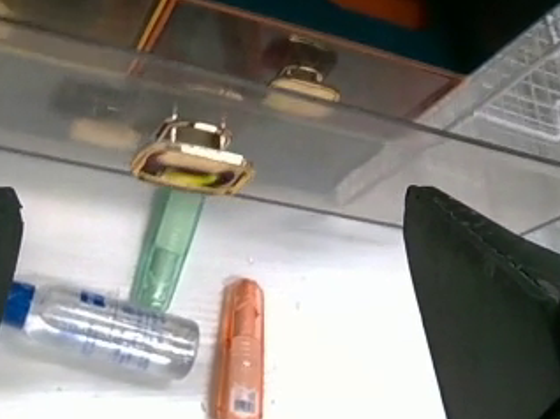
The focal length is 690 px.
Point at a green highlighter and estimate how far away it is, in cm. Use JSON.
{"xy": [176, 208], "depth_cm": 42.3}
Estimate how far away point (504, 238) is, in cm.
10.7
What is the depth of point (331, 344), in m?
0.434
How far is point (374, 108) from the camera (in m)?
0.395
